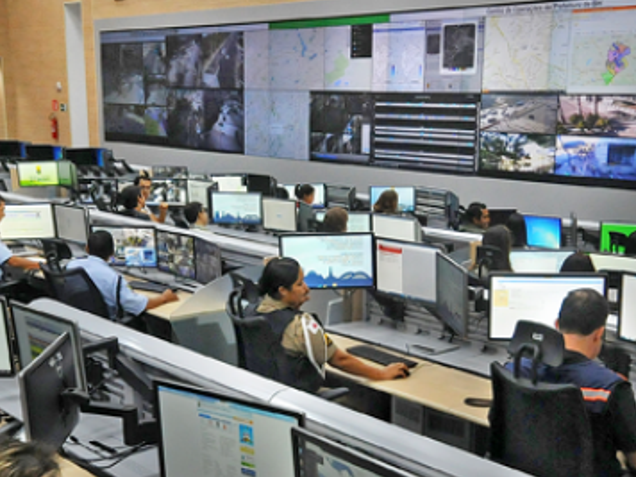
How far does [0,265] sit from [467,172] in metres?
5.86

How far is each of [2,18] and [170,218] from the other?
14.4 meters

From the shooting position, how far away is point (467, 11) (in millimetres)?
9799

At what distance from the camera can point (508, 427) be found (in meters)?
2.82

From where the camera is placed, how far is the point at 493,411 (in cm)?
288

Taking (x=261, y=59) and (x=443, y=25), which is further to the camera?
(x=261, y=59)

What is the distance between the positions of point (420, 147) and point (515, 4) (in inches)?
84.5

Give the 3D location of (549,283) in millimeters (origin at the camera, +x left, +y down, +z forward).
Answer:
(-1139, 220, 3916)

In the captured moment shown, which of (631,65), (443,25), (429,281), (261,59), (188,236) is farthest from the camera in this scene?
(261,59)

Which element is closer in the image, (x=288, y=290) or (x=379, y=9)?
(x=288, y=290)

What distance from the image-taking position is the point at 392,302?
4896 millimetres

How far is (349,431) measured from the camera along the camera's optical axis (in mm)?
2068

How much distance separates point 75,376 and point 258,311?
1071mm

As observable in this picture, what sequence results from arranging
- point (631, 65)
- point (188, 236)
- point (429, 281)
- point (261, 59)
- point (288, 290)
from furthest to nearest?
point (261, 59), point (631, 65), point (188, 236), point (429, 281), point (288, 290)

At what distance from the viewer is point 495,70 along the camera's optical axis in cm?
954

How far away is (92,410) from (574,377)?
1.66 meters

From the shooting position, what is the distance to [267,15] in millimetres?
12397

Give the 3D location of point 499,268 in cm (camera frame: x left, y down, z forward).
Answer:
(-117, 20, 513)

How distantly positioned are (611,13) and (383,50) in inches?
127

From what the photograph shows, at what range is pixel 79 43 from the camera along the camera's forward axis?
18323 mm

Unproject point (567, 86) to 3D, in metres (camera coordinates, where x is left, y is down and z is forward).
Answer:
(-2.79, -1.70, 8.93)

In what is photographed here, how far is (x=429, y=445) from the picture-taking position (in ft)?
6.41

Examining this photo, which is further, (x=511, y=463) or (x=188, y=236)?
(x=188, y=236)
